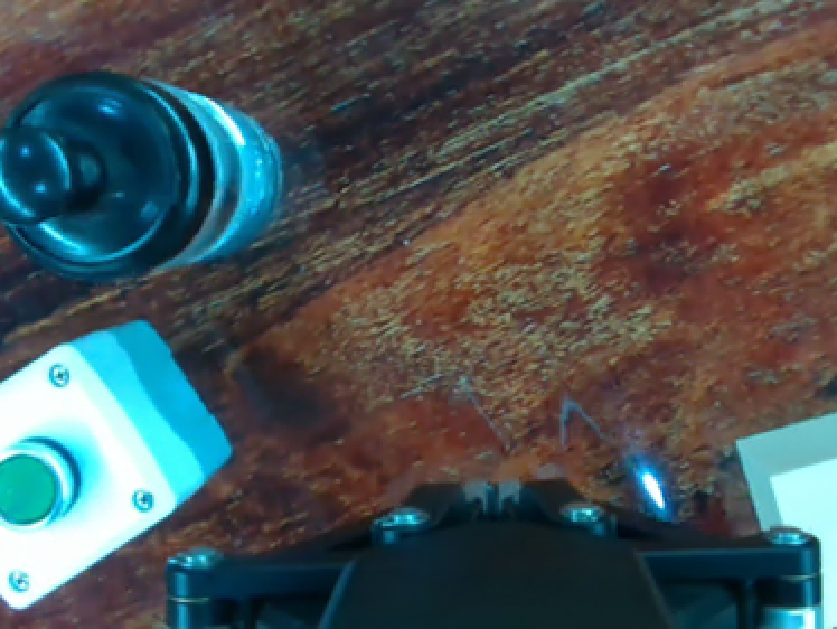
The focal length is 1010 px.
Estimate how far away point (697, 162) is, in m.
0.413
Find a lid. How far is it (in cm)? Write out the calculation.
Location: (92, 169)
Opposite edges: (27, 251), (177, 100)
Size in the image = sqrt((177 - 27)^2 + (251 - 100)^2) = 213 px
Actual size: about 6.4 cm
Depth = focal length * actual size / size in the image = 1010 * 6.4 / 213 = 30.3 cm
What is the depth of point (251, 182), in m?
0.370
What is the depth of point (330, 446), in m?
0.424
